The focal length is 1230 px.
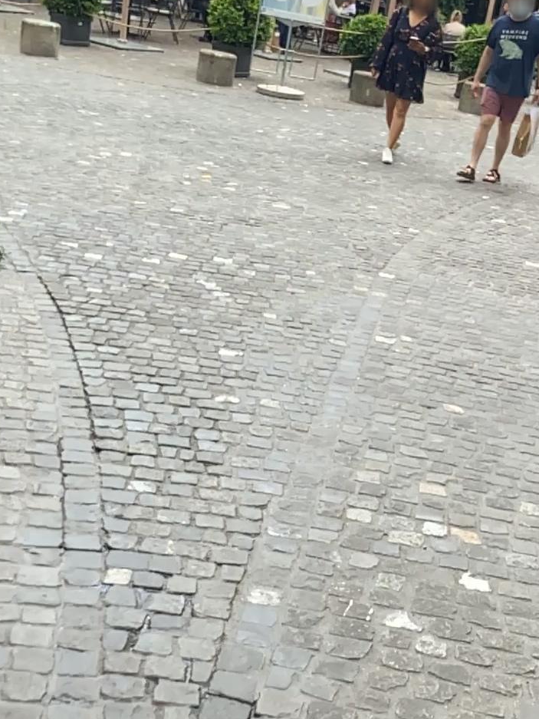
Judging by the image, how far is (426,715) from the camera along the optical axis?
256 centimetres

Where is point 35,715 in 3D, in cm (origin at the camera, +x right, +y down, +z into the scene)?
(-45, 69, 236)

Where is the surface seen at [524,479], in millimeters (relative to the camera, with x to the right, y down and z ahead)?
(851, 402, 4088)

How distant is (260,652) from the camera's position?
272 cm

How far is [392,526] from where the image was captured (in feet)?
11.6

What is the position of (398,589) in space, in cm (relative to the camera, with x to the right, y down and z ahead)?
(33, 59, 314)

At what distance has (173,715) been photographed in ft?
7.99

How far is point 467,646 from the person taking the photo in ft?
9.47

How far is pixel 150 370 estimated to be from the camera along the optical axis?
464cm

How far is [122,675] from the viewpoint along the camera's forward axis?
255cm

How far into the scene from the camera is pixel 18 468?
139 inches

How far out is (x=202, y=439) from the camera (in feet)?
13.2
